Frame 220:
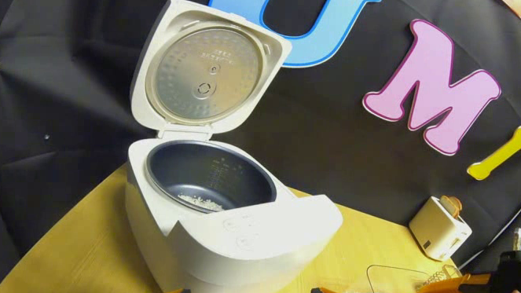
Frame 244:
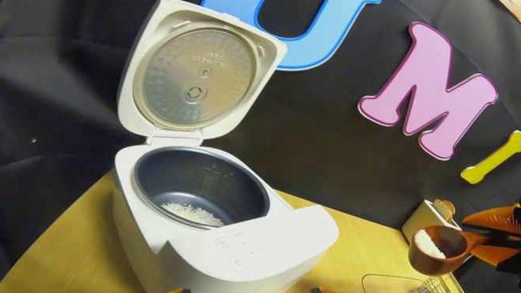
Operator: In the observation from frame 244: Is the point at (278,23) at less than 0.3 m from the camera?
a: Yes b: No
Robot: b
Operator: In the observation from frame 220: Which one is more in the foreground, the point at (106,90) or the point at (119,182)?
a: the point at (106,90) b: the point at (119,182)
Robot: b
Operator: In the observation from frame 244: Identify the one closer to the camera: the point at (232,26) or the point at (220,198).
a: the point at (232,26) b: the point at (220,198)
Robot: a
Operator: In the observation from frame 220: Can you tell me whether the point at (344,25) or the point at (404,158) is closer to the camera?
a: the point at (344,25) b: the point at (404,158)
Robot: a
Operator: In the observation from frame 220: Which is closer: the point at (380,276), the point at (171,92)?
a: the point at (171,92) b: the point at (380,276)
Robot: a
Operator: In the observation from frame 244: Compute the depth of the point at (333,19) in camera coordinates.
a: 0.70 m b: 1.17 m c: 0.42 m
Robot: c
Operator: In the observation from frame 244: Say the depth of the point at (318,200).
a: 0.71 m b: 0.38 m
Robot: a
